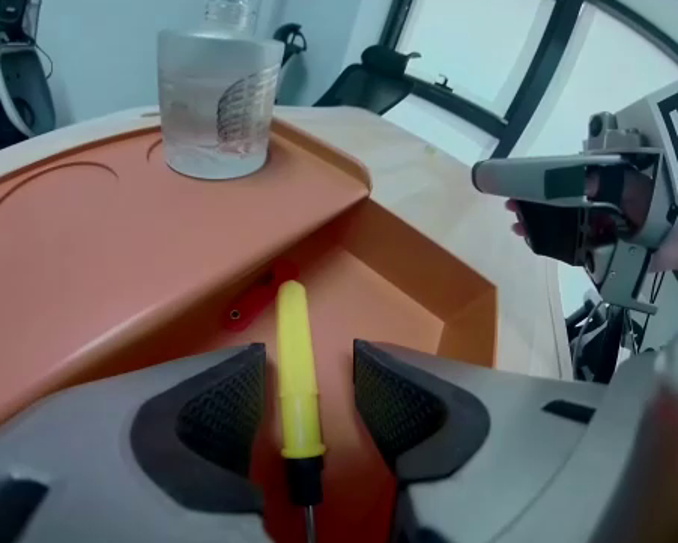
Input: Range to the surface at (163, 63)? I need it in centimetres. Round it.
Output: The surface at (163, 63) is at a depth of 6 centimetres.
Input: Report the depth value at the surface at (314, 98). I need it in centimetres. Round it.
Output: From where the picture was taken, the surface at (314, 98) is about 115 centimetres away.
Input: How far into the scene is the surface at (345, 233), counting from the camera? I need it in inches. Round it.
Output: The z-distance from the camera to the surface at (345, 233) is 7 inches.
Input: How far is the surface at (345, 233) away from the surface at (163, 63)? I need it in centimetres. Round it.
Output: The surface at (345, 233) and the surface at (163, 63) are 16 centimetres apart.
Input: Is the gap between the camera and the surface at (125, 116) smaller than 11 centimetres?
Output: No
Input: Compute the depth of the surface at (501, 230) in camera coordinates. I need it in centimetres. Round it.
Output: The camera sees the surface at (501, 230) at a depth of 38 centimetres.
